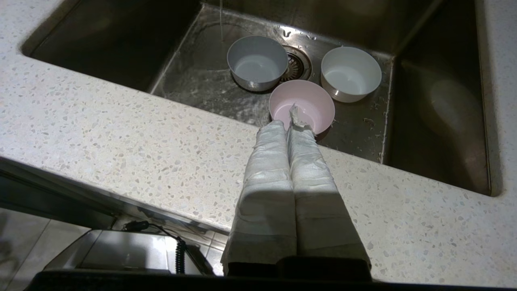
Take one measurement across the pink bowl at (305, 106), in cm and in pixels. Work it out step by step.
Physical size ≈ 12.6 cm
Edges: (269, 101), (334, 110)
Size in the image = √((334 − 269)² + (110 − 101)²) = 66 px
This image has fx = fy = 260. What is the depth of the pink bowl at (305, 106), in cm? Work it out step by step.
Depth = focal length × physical size ÷ size in the image = 260 × 12.6 ÷ 66 = 49.6 cm
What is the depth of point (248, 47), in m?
0.557
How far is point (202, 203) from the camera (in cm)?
20.5
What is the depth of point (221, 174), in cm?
21.5
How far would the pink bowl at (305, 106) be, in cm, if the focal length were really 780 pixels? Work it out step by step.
Depth = focal length × physical size ÷ size in the image = 780 × 12.6 ÷ 66 = 148.9 cm
